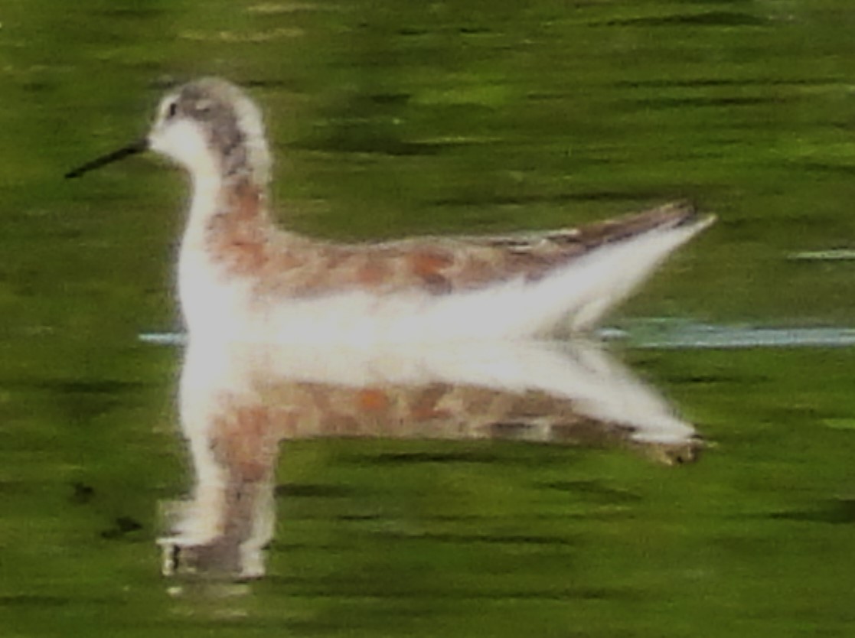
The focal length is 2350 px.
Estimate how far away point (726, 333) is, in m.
0.754
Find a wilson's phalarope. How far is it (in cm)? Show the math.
Location: (384, 273)
Opposite edges: (66, 176), (625, 294)
Span in pixels = sqrt((625 - 66)^2 + (294 - 176)^2) = 571 px
Real span: about 18.5 cm
Depth = focal length * real span / span in pixels = 2350 * 18.5 / 571 = 76.1 cm
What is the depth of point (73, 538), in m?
0.763
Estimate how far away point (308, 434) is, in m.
0.764
